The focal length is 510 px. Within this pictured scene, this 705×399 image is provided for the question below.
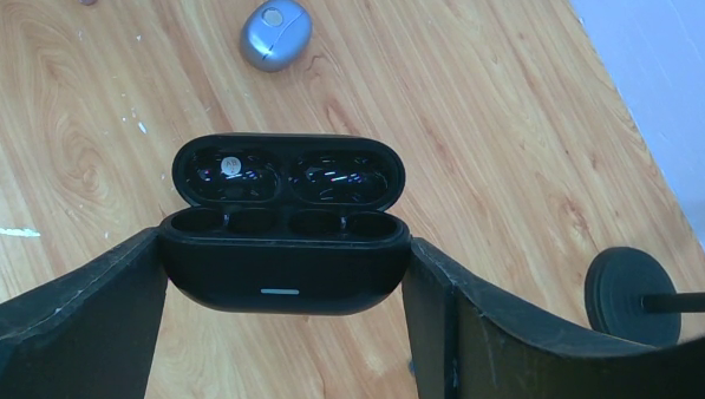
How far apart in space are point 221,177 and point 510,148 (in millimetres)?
402

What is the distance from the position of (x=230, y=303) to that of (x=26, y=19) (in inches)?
12.19

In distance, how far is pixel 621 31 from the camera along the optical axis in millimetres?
558

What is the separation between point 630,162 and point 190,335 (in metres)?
0.483

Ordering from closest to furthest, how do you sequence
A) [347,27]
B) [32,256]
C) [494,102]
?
1. [32,256]
2. [347,27]
3. [494,102]

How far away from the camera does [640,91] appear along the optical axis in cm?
56.8

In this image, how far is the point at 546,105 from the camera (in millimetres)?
529

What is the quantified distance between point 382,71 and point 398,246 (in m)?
0.342

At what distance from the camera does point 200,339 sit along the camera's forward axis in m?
0.330

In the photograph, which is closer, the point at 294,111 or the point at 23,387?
the point at 23,387

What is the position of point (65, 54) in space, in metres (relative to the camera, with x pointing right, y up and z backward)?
(-0.199, 0.100, -0.329)

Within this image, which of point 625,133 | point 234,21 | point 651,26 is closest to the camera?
point 234,21

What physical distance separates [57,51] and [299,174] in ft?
0.920

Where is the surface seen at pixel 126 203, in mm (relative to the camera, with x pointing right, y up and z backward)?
(-152, -3, -327)

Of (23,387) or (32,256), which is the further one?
(32,256)

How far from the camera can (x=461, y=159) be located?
46.4cm

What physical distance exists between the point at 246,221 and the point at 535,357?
0.086m

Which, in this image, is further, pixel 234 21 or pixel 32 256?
pixel 234 21

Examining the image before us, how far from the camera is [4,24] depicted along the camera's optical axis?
31.5cm

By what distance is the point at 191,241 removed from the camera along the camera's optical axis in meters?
0.123

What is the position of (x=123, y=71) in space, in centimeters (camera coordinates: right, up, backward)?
(-16.4, 9.2, -34.5)

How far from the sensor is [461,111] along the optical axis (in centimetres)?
47.8

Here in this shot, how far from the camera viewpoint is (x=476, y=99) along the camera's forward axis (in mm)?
489
